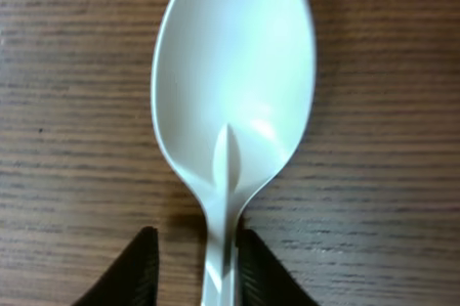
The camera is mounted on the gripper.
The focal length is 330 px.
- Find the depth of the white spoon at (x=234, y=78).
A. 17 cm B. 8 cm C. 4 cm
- B
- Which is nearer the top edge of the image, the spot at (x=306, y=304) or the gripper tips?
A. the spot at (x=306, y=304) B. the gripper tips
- B
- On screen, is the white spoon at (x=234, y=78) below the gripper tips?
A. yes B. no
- B
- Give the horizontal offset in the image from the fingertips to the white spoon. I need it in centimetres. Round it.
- 1 cm to the right
